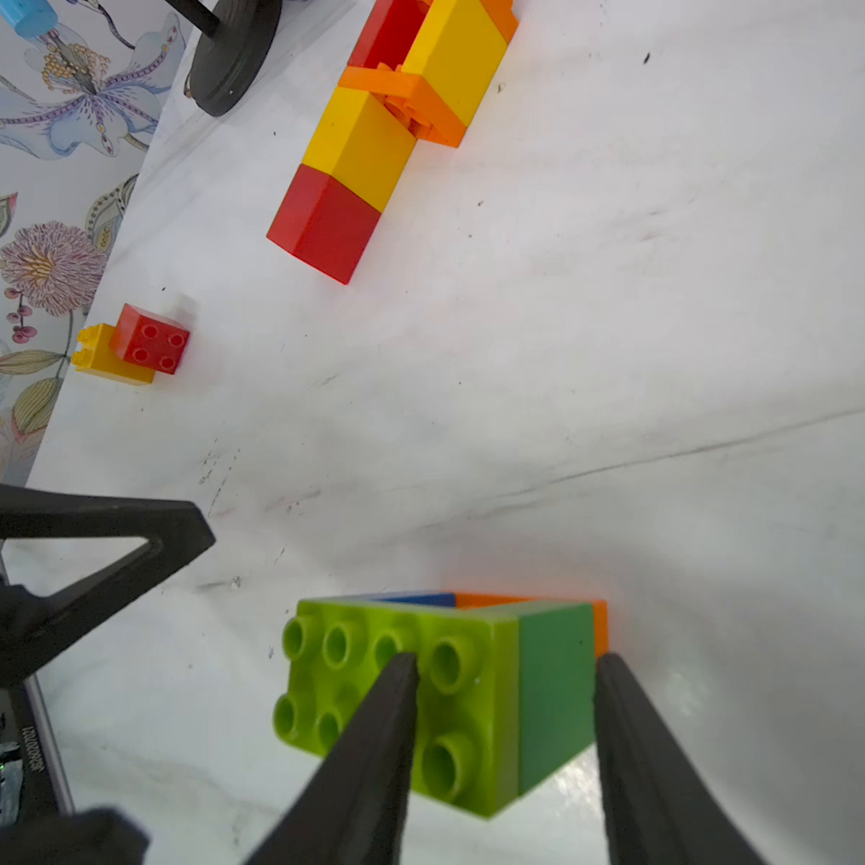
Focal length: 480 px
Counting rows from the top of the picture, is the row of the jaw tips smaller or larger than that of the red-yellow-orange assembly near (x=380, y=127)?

larger

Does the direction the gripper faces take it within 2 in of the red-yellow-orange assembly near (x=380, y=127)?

no

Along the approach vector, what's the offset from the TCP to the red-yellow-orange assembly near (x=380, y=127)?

19.5 cm

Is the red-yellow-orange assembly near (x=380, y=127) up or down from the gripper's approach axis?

up

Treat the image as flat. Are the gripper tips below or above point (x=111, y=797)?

above

